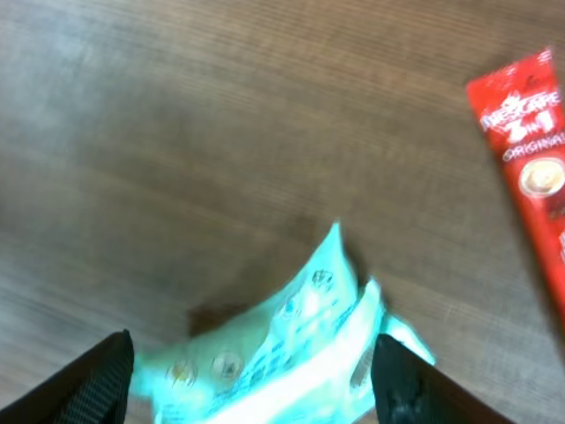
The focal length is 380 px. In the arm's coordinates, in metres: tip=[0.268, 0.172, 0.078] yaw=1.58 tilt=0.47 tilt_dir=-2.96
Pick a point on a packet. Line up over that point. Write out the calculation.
Packet: pixel (516, 98)
Spot straight below the gripper: (268, 289)
Error right in the image: about 0.113 m
Error up in the image: about 0.090 m
Image right, in the arm's axes = (cos(yaw), sin(yaw)) = (cos(1.58), sin(1.58)) = (-0.009, 1.000)
Image up, in the arm's axes = (-sin(yaw), cos(yaw)) = (-1.000, -0.009)
Move = error right * image right + error up * image up = 0.113 * (-0.009, 1.000) + 0.090 * (-1.000, -0.009) = (-0.091, 0.112) m
New position = tip + move = (0.268, 0.172) + (-0.091, 0.112) = (0.177, 0.284) m
Distance to move = sqrt((-0.091)^2 + 0.112^2) = 0.144 m
Already lined up (within 0.02 m)? 0.144 >= 0.02, so no
